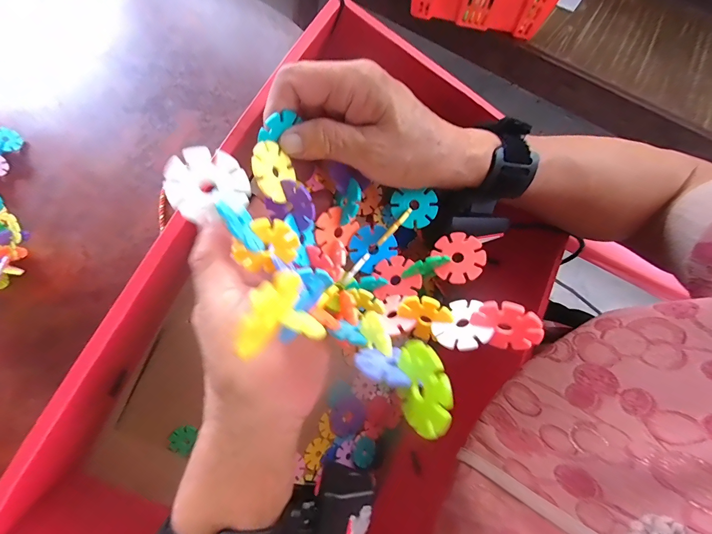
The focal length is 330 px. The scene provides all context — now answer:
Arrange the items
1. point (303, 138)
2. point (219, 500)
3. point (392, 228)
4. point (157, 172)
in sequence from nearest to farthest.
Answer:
point (219, 500)
point (303, 138)
point (392, 228)
point (157, 172)

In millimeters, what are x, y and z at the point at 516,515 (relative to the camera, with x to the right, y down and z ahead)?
(90, 139, 186)

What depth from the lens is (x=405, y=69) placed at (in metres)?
0.265

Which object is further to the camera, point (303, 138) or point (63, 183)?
point (63, 183)

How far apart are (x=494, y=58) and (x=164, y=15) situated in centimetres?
66.1

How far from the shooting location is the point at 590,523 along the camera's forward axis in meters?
0.177

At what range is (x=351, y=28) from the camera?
24.8cm

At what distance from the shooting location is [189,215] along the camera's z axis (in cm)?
14.3

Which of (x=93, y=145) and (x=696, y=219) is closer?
(x=696, y=219)

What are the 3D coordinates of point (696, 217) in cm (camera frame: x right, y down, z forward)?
(23.0, -3.4, 22.5)

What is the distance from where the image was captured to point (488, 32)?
2.352 feet

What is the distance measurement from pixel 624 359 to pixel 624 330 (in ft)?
0.057

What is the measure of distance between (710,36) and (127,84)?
1142 mm

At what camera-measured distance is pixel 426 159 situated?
7.63 inches

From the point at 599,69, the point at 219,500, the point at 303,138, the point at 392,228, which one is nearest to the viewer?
the point at 219,500

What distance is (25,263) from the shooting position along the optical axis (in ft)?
1.356

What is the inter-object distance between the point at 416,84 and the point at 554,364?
0.236 m

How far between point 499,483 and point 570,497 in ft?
0.121

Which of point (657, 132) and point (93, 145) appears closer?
point (93, 145)

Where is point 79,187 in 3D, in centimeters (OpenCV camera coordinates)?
(-37.4, -10.7, 45.0)

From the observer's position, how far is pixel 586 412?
0.674 feet

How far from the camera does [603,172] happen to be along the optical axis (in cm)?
24.0
